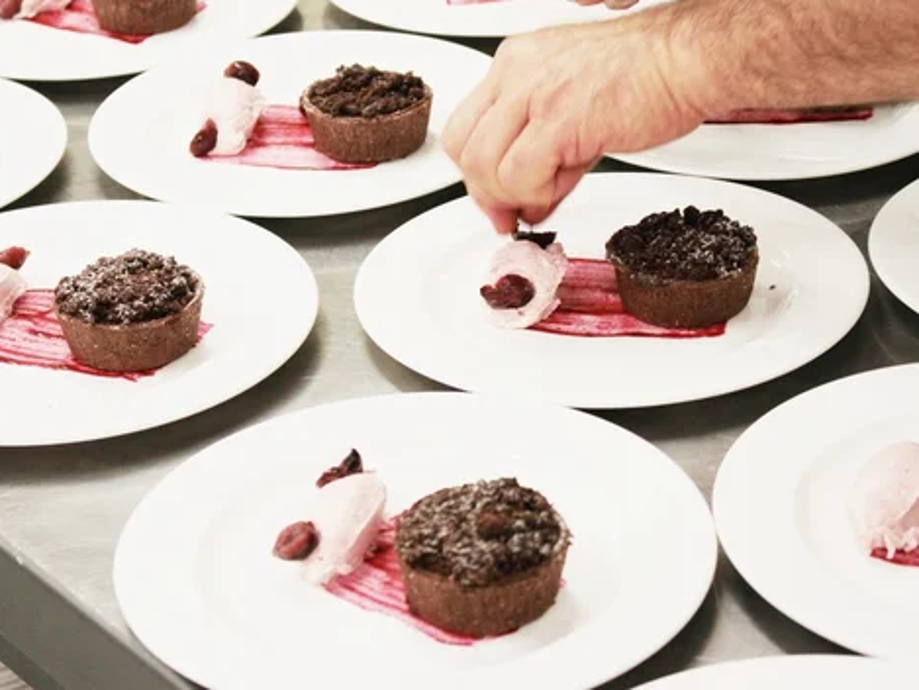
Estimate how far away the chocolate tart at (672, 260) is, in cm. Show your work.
Opposite edges: (606, 257), (759, 257)
Real size ≈ 17.8 cm
Apparent size = 759 - 606 = 153 px
Focal length ≈ 1760 px
Distance from the camera = focal length * real size / apparent size = 1760 * 17.8 / 153 = 204.8 cm
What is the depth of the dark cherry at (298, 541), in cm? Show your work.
Opposite edges: (273, 543), (318, 543)
Real size ≈ 4.3 cm
Apparent size = 318 - 273 = 45 px
Distance from the camera = focal length * real size / apparent size = 1760 * 4.3 / 45 = 168.2 cm
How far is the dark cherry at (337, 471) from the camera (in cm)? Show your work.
Opposite edges: (319, 488), (360, 453)
Real size ≈ 5.4 cm
Apparent size = sqrt((360 - 319)^2 + (488 - 453)^2) = 54 px
Distance from the camera = focal length * real size / apparent size = 1760 * 5.4 / 54 = 176.0 cm
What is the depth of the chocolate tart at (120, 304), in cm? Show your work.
Opposite edges: (54, 304), (202, 304)
Real size ≈ 17.2 cm
Apparent size = 202 - 54 = 148 px
Distance from the camera = focal length * real size / apparent size = 1760 * 17.2 / 148 = 204.5 cm
